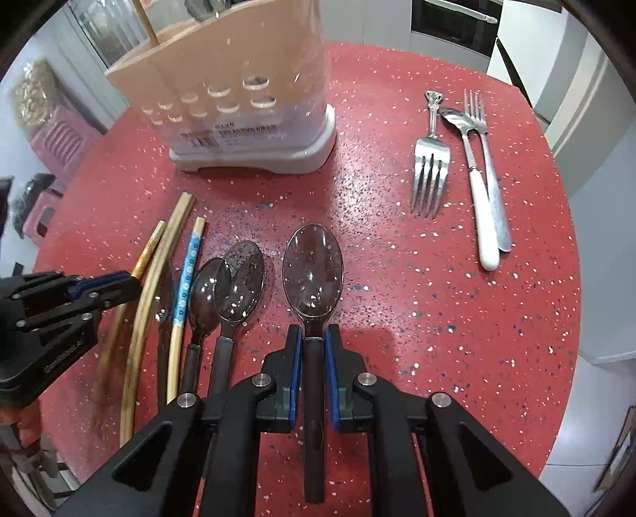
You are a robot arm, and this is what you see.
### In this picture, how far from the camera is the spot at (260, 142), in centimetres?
It's about 14.9 cm away.

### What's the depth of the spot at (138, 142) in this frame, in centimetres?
24.7 cm, roughly.

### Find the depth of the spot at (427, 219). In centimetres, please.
14.8 cm, roughly.

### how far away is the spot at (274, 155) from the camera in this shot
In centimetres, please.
I'd say 15.8 cm.

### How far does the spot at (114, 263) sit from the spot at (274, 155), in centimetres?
Roughly 18.0 cm.

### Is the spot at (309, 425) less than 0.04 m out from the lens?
No

